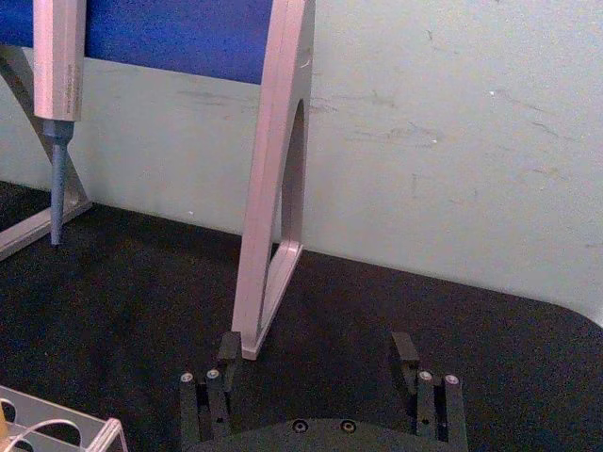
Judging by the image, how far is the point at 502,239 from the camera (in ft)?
1.292

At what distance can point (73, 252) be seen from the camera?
1.282 feet

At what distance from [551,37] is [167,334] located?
0.406 metres

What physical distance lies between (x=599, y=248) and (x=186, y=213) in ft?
1.517

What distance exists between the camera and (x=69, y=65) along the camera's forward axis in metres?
0.250

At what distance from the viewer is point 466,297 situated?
397 millimetres

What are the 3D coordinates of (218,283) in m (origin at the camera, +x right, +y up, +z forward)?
(-0.082, -0.058, 0.373)

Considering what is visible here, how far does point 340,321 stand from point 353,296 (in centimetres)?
4.0

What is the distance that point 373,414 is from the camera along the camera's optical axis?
27.1 cm

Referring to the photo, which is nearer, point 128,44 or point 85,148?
point 128,44

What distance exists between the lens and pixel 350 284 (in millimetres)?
395

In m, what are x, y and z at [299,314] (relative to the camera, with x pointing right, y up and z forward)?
(0.000, -0.083, 0.349)

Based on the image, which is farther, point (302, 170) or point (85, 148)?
point (85, 148)

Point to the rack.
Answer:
[66, 428]

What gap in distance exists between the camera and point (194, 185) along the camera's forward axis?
44.7 centimetres

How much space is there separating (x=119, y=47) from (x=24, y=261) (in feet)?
0.813

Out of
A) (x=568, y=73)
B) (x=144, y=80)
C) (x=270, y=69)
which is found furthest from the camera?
(x=144, y=80)

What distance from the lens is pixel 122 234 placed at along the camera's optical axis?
0.427 metres
